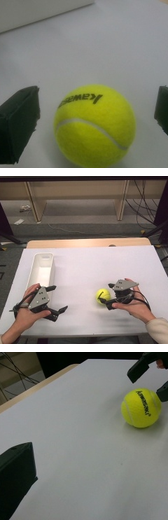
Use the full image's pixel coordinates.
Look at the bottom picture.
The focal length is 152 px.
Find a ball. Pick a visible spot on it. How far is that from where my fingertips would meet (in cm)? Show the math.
Where the fingertips would meet: pixel (110, 444), depth ≈ 11.2 cm
Ball: pixel (141, 408), depth ≈ 23.5 cm
Ahead = object depth - fingertip depth = 23.5 - 11.2 = 12.3 cm
Right of the fingertips ≈ 6.1 cm
Down from the fingertips ≈ -4.9 cm
Straight-line distance = sqrt(ahead^2 + right^2 + down^2) = sqrt(12.3^2 + 6.1^2 + (-4.9)^2) = 14.6 cm
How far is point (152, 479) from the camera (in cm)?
20.1
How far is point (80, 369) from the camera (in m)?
0.598
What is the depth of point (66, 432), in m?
0.302
